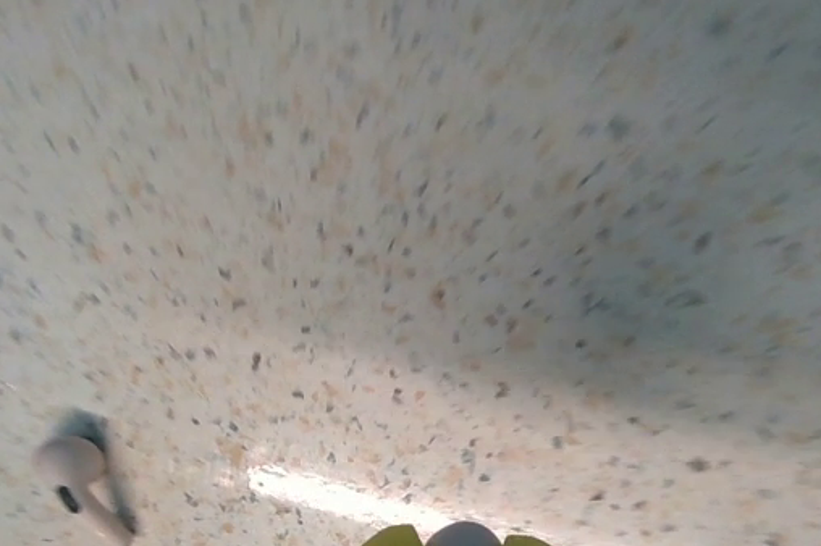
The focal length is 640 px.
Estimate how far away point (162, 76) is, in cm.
14.3
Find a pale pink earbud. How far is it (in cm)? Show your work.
Pixel: (68, 462)
Endpoints: (53, 439), (129, 543)
Size in pixels = sqrt((129 - 53)^2 + (543 - 439)^2) = 129 px
Actual size: about 3.2 cm
Depth = focal length * actual size / size in pixels = 640 * 3.2 / 129 = 15.9 cm
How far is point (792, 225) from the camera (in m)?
0.128
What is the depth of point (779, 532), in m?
0.138
